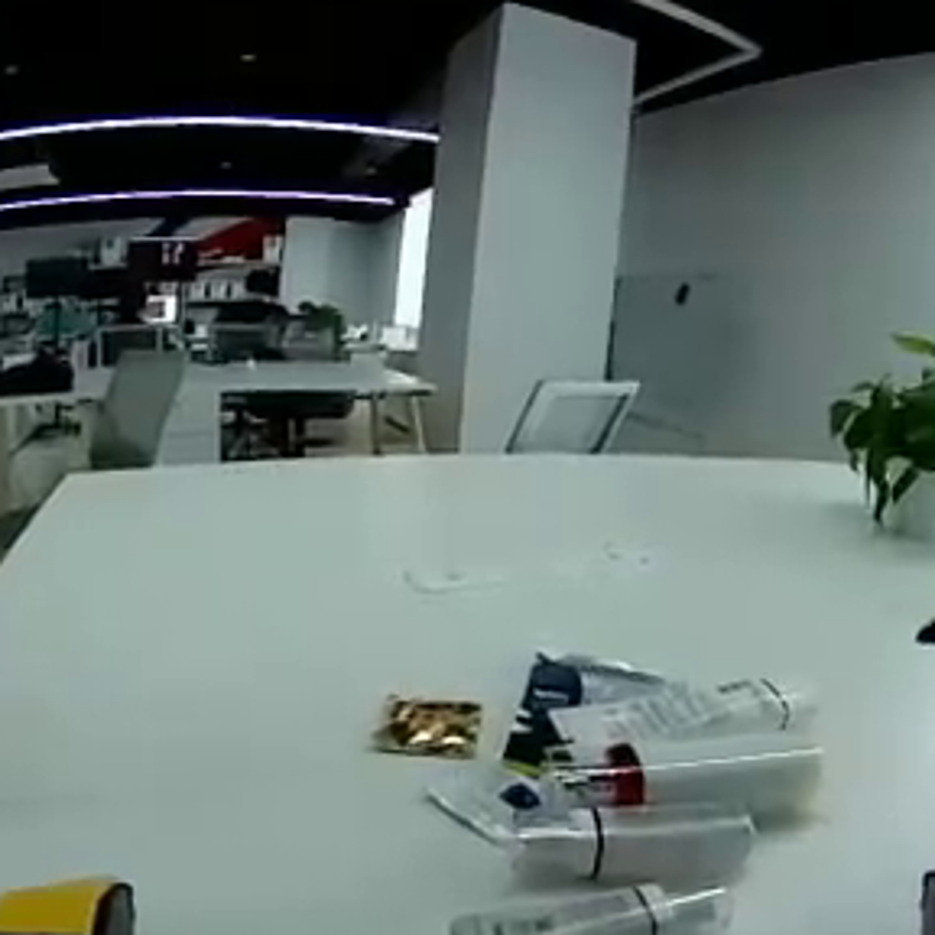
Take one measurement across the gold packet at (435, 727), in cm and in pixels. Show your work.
True span ≈ 6.5 cm
Edges: (381, 724), (482, 730)
Span in pixels = √((482 - 381)² + (730 - 724)²) = 101 px
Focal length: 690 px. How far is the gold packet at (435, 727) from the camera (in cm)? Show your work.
Depth = focal length · true span / span in pixels = 690 · 6.5 / 101 = 44.4 cm
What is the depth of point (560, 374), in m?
3.197
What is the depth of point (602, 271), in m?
3.085
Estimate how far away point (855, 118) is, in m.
2.436
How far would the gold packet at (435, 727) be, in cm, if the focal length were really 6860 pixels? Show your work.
Depth = focal length · true span / span in pixels = 6860 · 6.5 / 101 = 441.5 cm
